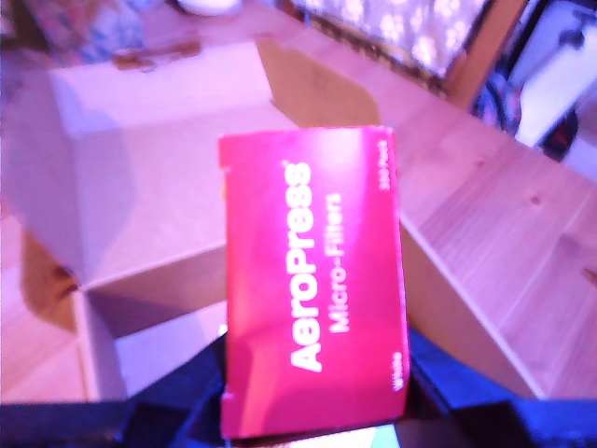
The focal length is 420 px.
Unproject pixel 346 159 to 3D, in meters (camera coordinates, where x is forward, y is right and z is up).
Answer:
(0.086, 0.009, 0.014)

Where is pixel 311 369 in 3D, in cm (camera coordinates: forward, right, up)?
(7.8, 0.2, -2.6)

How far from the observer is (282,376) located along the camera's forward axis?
0.253ft

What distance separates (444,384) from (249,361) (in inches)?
1.49

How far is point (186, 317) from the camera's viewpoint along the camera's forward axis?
27.2cm

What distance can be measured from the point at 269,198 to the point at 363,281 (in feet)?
0.081

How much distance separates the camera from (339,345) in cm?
7.9

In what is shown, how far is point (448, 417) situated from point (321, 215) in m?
0.043

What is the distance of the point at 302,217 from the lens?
8.2 cm

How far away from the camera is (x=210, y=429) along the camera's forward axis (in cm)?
8.1

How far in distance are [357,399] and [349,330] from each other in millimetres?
12

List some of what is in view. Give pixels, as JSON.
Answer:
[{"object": "bare floor", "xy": [466, 201]}]

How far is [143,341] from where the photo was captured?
262mm

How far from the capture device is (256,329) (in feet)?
0.258

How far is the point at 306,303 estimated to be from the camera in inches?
3.15
